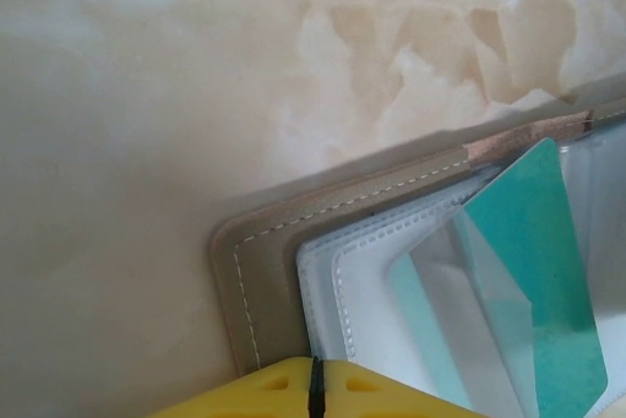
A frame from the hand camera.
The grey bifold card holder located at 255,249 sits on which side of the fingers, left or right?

Should be left.

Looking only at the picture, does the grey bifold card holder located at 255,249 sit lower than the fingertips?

No.

